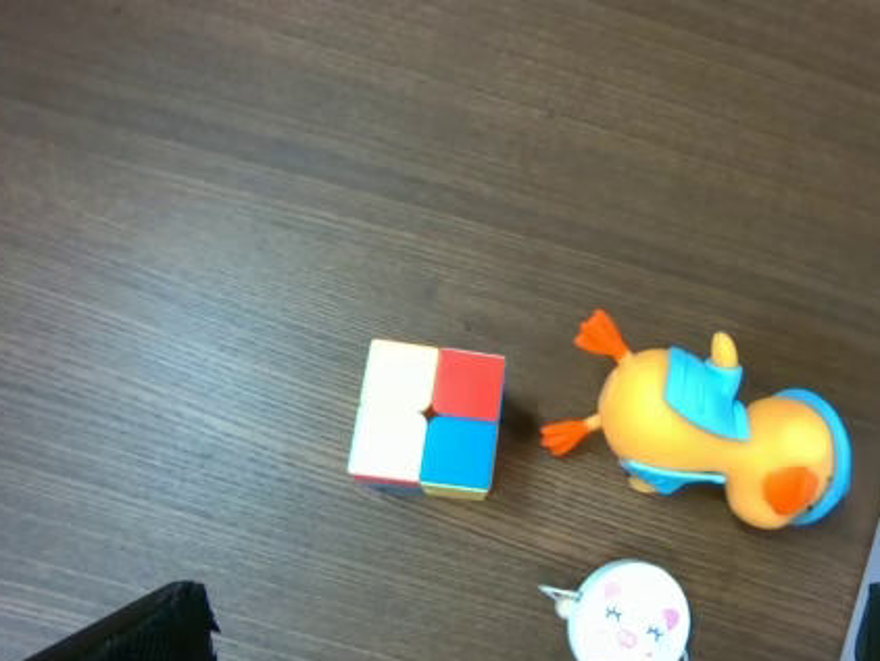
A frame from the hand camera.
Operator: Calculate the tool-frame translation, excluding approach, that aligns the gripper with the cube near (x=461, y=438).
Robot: left: 26 mm; down: 52 mm
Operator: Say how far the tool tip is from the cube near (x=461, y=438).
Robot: 146 mm
